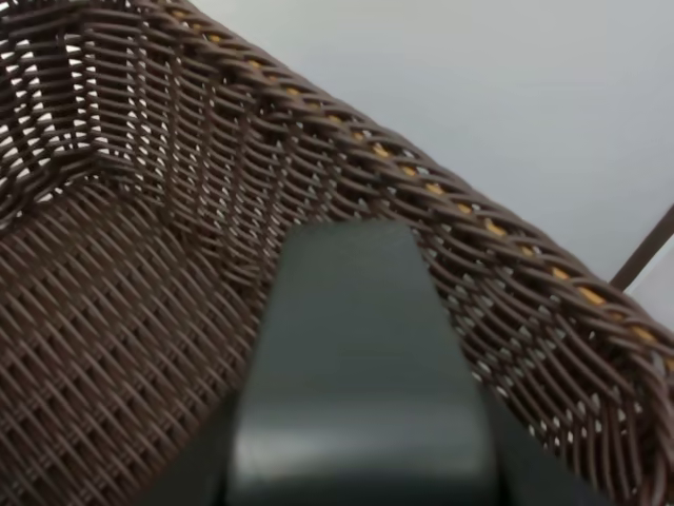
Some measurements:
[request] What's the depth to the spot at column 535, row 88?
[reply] Approx. 33.1 cm.
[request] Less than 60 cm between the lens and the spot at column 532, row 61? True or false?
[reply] True.
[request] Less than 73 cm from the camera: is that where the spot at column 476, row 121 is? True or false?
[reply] True.
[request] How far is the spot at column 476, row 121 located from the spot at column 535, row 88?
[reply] Approx. 3.5 cm.
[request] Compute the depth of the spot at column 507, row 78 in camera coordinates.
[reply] Approx. 33.4 cm.
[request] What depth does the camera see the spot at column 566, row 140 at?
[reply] Approx. 33.6 cm.
